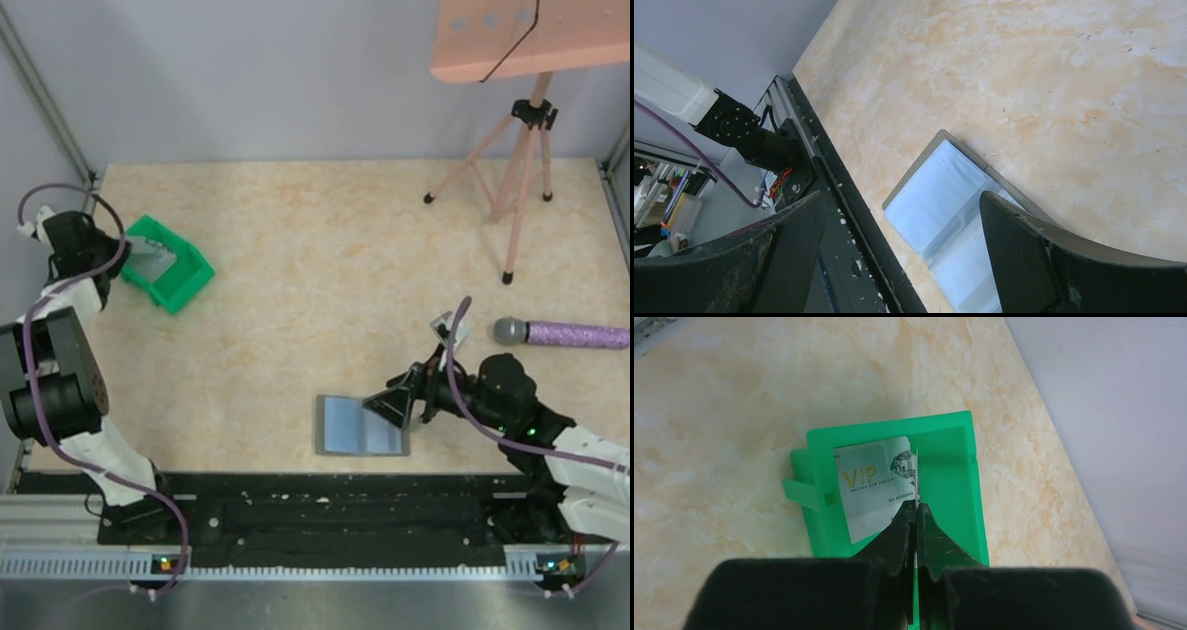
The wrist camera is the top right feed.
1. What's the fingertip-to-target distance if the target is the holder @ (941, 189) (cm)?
10.6
